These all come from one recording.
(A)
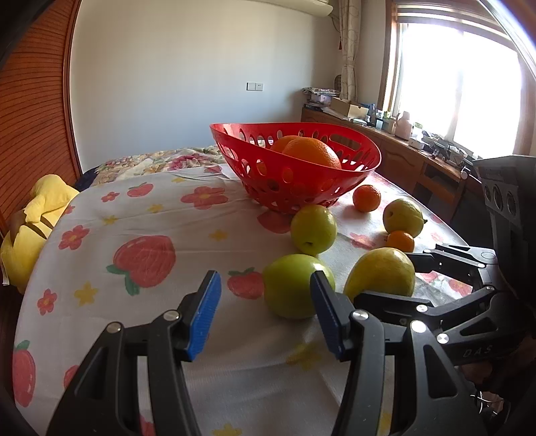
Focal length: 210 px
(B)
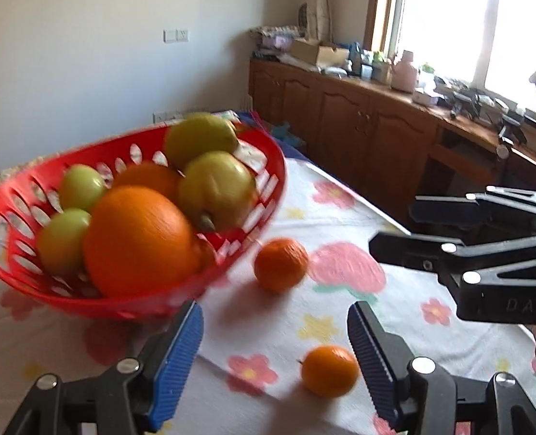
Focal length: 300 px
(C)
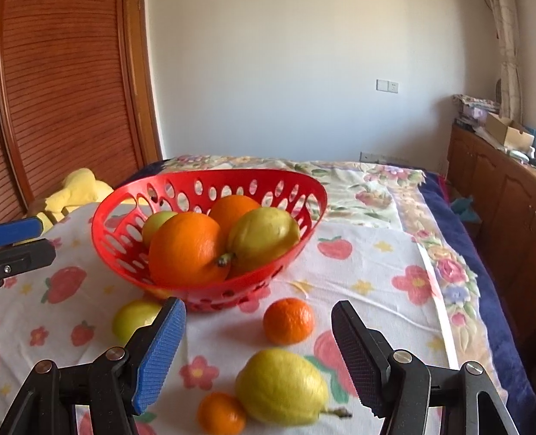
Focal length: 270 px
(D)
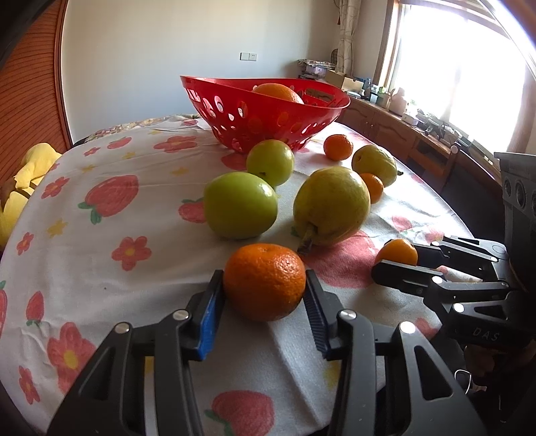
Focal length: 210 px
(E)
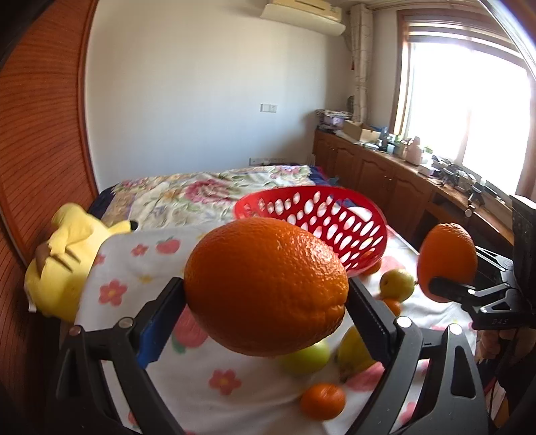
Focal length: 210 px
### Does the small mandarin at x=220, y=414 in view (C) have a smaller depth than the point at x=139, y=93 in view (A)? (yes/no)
yes

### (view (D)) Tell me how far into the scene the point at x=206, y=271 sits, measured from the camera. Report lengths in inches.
5.3 inches

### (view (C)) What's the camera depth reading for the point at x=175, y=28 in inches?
66.8 inches

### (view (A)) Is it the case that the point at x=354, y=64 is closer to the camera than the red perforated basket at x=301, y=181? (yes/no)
no

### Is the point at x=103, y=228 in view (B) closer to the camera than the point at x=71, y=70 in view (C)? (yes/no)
yes

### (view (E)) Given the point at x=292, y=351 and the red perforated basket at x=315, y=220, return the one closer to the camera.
the point at x=292, y=351

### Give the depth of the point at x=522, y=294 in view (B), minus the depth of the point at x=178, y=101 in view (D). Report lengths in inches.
-61.4 inches

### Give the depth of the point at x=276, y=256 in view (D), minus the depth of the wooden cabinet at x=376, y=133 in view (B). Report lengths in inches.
-48.9 inches

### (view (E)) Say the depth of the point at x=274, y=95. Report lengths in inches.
71.6 inches

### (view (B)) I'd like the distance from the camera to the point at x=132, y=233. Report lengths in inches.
6.2 inches

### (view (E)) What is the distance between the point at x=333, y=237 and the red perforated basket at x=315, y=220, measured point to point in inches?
2.0 inches

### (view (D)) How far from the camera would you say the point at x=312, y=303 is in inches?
3.6 inches

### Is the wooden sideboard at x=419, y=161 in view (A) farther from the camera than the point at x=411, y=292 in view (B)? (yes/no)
yes

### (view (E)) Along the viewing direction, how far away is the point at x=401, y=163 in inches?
50.4 inches

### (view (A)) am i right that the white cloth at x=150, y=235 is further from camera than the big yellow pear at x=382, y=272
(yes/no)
yes

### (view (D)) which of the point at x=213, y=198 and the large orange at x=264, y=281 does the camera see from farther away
the point at x=213, y=198

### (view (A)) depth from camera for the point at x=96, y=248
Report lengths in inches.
7.2 inches

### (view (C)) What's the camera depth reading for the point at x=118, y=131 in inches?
43.0 inches

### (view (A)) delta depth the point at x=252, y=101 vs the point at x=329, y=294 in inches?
69.1 inches

